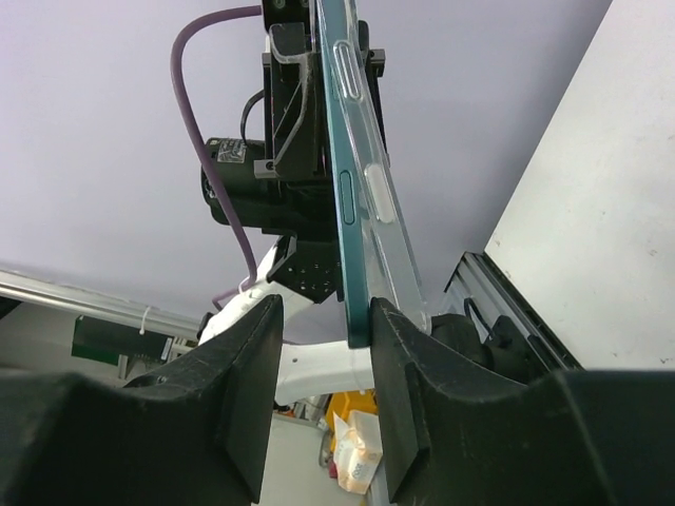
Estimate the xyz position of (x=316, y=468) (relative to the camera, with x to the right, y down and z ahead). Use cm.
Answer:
(-12.3, 145.6, 276.9)

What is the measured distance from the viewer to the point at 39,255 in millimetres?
728

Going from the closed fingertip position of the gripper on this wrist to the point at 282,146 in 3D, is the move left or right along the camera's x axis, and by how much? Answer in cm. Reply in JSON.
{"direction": "left", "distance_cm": 2.7}

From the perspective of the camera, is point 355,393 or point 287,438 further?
point 287,438

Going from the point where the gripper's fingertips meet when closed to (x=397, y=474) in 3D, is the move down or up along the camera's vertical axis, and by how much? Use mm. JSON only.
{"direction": "down", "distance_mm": 31}

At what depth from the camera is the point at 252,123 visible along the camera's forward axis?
0.64 m

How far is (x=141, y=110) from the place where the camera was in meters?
0.62

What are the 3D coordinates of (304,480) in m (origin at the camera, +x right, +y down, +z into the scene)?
(-0.202, 1.487, 2.680)

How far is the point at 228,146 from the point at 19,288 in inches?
24.82

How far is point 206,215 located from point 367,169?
61.4 cm

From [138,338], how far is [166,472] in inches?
38.57

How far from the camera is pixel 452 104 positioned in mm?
658

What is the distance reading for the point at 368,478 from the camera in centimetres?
88.7

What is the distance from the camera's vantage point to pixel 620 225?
0.44 meters

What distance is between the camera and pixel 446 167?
701 millimetres

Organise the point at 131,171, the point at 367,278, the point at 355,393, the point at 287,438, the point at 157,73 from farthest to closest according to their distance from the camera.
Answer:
the point at 287,438
the point at 355,393
the point at 131,171
the point at 157,73
the point at 367,278

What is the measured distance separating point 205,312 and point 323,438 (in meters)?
2.48

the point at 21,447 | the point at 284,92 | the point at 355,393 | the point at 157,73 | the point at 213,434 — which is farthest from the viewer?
the point at 355,393

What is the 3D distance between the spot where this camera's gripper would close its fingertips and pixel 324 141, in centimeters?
9.7

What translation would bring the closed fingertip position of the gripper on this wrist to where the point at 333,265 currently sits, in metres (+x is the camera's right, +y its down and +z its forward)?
(0.002, -0.007, 0.210)

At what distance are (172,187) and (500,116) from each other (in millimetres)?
546

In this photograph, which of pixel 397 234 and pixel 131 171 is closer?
pixel 397 234

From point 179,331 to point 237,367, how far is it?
2.493 feet

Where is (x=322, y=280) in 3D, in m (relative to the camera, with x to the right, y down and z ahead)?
(-0.012, 0.026, 0.373)

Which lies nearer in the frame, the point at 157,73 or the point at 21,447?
the point at 21,447

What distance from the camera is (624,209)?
1.459 feet

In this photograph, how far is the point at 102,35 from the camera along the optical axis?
0.58 meters
